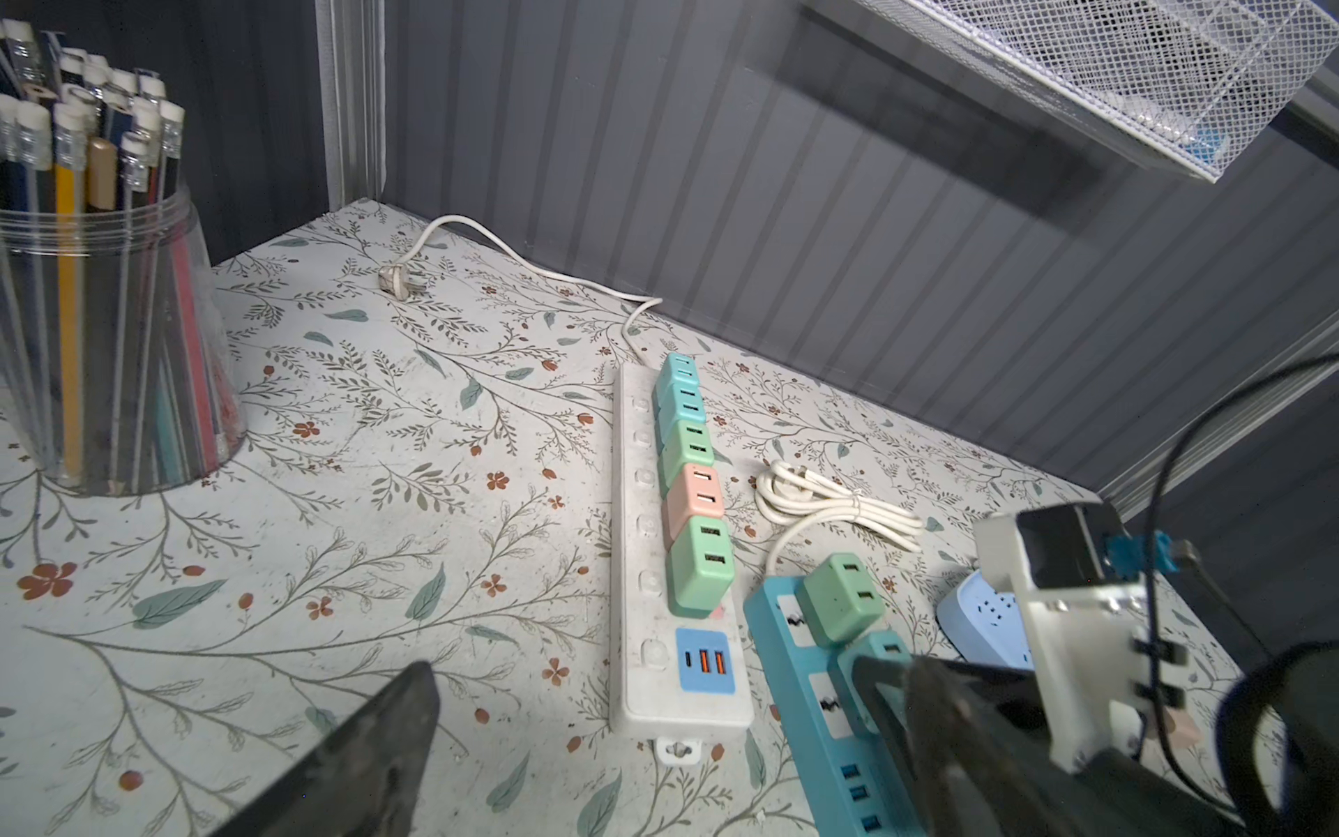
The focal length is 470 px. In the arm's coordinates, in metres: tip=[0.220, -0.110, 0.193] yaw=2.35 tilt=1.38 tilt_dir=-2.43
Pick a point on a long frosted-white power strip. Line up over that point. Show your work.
Long frosted-white power strip: at (681, 699)
Spot straight below the gripper: below the image
Gap right in the image ~ 0.067 m
Gap up in the image ~ 0.070 m
Image right, in the arm's axes = (cos(yaw), sin(yaw)) = (cos(2.35), sin(2.35)) = (-0.703, 0.711)
Image up, in the arm's axes = (-sin(yaw), cos(yaw)) = (-0.711, -0.703)
Move = gap right * image right + gap up * image up = 0.067 * (-0.703, 0.711) + 0.070 * (-0.711, -0.703) = (-0.097, -0.002) m
Goal = tip + move = (0.220, -0.110) + (-0.097, -0.002) = (0.123, -0.112) m
Distance to move = sqrt((-0.097)**2 + (-0.002)**2) = 0.097 m
Already lined up (within 0.02 m)? 0.097 >= 0.02, so no
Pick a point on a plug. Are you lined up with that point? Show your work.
Plug: at (699, 570)
Spot straight below the gripper: below the image
Gap right in the image ~ 0.062 m
Gap up in the image ~ 0.115 m
Image right, in the arm's axes = (cos(yaw), sin(yaw)) = (cos(2.35), sin(2.35)) = (-0.703, 0.711)
Image up, in the arm's axes = (-sin(yaw), cos(yaw)) = (-0.711, -0.703)
Move = gap right * image right + gap up * image up = 0.062 * (-0.703, 0.711) + 0.115 * (-0.711, -0.703) = (-0.125, -0.037) m
Goal = tip + move = (0.220, -0.110) + (-0.125, -0.037) = (0.095, -0.147) m
Distance to move = sqrt((-0.125)**2 + (-0.037)**2) = 0.130 m
Lined up (within 0.02 m)? 0.130 >= 0.02, so no
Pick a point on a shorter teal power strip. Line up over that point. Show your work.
Shorter teal power strip: at (848, 777)
Spot straight below the gripper: below the image
Gap right in the image ~ 0.170 m
Gap up in the image ~ 0.048 m
Image right, in the arm's axes = (cos(yaw), sin(yaw)) = (cos(2.35), sin(2.35)) = (-0.703, 0.711)
Image up, in the arm's axes = (-sin(yaw), cos(yaw)) = (-0.711, -0.703)
Move = gap right * image right + gap up * image up = 0.170 * (-0.703, 0.711) + 0.048 * (-0.711, -0.703) = (-0.154, 0.087) m
Goal = tip + move = (0.220, -0.110) + (-0.154, 0.087) = (0.066, -0.023) m
Distance to move = sqrt((-0.154)**2 + 0.087**2) = 0.177 m
Already lined up (within 0.02 m)? 0.177 >= 0.02, so no
